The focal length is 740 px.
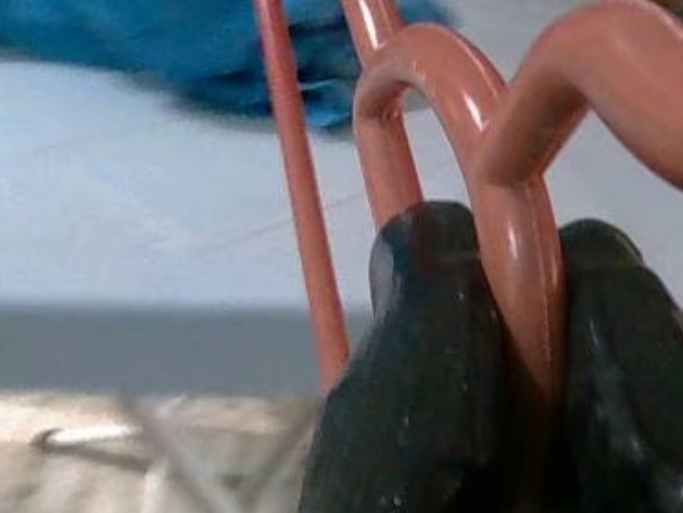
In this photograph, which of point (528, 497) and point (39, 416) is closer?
point (528, 497)

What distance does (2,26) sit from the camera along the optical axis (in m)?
0.420

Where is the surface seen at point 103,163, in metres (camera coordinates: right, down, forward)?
(-0.097, -0.039, 0.320)

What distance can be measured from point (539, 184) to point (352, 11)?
0.054 m

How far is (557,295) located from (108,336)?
7.73 inches

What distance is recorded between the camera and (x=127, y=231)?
10.84 inches

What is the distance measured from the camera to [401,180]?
11.5cm

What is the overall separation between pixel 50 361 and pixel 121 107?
170 millimetres

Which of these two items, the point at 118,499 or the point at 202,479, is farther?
the point at 118,499

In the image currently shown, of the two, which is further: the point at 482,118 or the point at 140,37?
the point at 140,37

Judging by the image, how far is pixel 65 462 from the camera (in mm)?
1083

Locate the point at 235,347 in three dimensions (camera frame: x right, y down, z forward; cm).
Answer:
(-3.3, 2.9, 24.6)

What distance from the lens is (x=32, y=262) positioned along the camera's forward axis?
25.5 centimetres

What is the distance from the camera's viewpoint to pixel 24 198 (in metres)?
0.291

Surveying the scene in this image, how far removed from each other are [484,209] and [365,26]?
0.158 feet

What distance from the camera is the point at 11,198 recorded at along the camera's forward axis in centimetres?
29.1

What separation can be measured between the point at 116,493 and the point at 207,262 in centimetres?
87.9

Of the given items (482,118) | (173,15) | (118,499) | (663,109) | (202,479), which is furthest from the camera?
(118,499)

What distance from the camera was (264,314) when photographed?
243 mm

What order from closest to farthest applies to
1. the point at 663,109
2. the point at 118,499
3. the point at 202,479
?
the point at 663,109, the point at 202,479, the point at 118,499

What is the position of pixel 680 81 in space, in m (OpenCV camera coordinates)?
(0.025, -0.013, 0.051)

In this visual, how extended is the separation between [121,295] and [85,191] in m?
0.074

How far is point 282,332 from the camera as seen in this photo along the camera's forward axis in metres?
0.245
